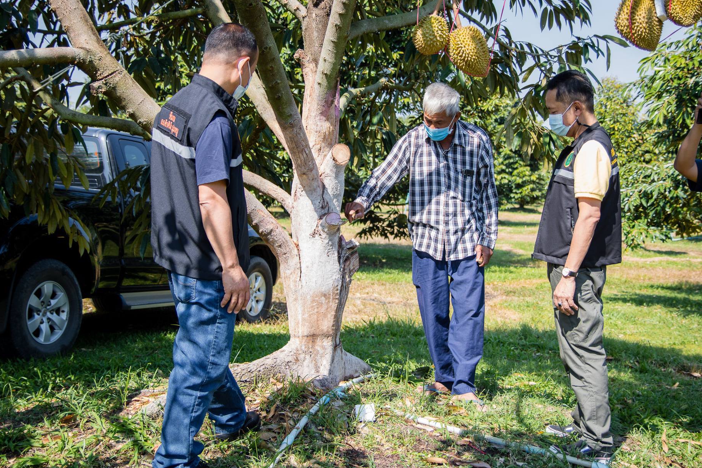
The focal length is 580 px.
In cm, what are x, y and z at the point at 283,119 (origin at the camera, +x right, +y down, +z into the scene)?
(-35, -60, 303)

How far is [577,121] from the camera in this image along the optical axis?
10.4ft

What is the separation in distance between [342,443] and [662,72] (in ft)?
23.4

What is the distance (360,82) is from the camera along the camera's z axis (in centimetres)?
929

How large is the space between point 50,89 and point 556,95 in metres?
3.22

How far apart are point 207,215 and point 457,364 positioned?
2009mm

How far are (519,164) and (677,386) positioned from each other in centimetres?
2915

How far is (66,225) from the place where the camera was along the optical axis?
394 cm

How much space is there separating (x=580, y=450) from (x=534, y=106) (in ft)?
7.65

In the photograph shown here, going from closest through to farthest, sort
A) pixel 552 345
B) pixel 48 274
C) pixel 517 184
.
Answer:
pixel 48 274, pixel 552 345, pixel 517 184

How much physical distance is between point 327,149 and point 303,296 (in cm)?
94

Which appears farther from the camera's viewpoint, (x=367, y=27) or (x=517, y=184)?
(x=517, y=184)

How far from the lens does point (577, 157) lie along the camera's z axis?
9.89 ft

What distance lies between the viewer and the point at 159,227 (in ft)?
8.31

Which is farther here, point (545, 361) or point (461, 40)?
point (545, 361)

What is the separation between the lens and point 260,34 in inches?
103

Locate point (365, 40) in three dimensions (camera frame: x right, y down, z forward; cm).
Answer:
(11, -146, 437)

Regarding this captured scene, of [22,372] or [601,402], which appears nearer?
[601,402]

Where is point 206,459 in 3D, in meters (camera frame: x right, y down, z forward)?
(-0.71, 1.10, 2.85)

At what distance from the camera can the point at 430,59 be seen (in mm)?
4435

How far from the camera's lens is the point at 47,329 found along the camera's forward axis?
465 centimetres

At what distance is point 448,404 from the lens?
3597mm

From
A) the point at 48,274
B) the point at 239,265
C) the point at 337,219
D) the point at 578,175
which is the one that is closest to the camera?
the point at 239,265
